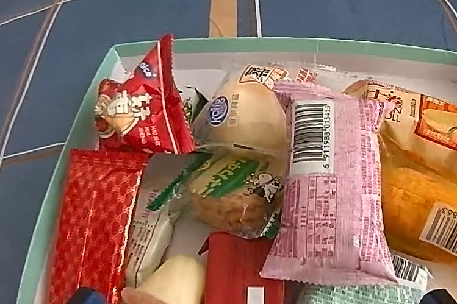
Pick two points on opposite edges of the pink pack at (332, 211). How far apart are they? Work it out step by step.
True span ≈ 9.3 cm
Endpoints: (328, 284), (341, 93)
Apparent span = √((341 − 328)² + (284 − 93)²) = 191 px
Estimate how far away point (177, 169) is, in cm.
23.0
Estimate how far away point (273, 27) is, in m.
0.318
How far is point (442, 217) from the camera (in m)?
0.172
